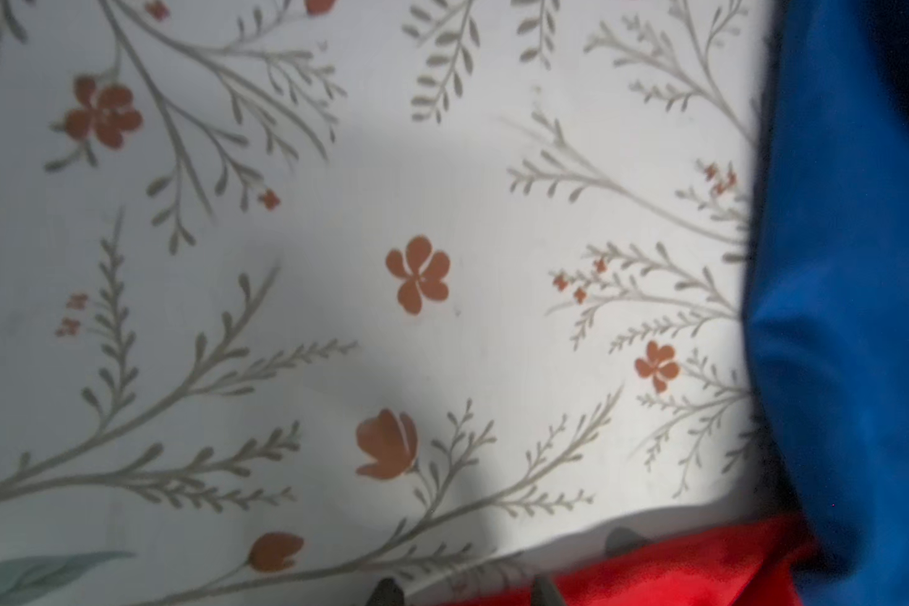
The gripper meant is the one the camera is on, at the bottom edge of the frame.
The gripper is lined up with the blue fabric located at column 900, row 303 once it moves one hundred twenty-three millimetres to the right and forty-nine millimetres up.
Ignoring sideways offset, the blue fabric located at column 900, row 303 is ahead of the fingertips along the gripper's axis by forty-eight millimetres.
